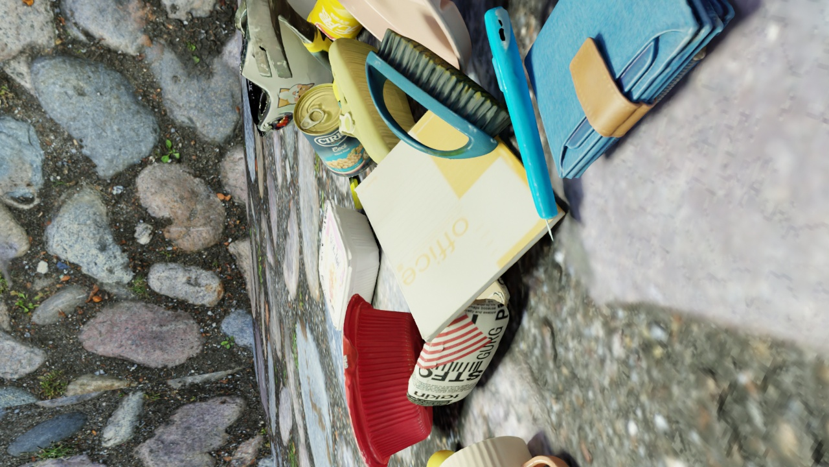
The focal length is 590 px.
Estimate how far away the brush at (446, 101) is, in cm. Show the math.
Edge pixels: (367, 55), (497, 145)
Actual size parallel to the image plane ≈ 13.1 cm
Size in the image = √((497 - 367)² + (145 - 55)²) = 158 px
Depth = focal length × actual size / size in the image = 590 × 13.1 / 158 = 48.9 cm
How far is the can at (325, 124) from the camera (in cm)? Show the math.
Edge pixels: (306, 90), (352, 176)
Actual size parallel to the image plane ≈ 12.6 cm
Size in the image = √((352 - 306)² + (176 - 90)²) = 98 px
Depth = focal length × actual size / size in the image = 590 × 12.6 / 98 = 75.9 cm
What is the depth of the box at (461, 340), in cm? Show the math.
Edge pixels: (500, 280), (421, 405)
Actual size parallel to the image plane ≈ 13.5 cm
Size in the image = √((500 - 421)² + (405 - 280)²) = 148 px
Depth = focal length × actual size / size in the image = 590 × 13.5 / 148 = 53.8 cm
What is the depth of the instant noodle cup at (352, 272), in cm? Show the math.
Edge pixels: (341, 207), (341, 329)
Actual size parallel to the image plane ≈ 18.5 cm
Size in the image = 329 - 207 = 122 px
Depth = focal length × actual size / size in the image = 590 × 18.5 / 122 = 89.5 cm
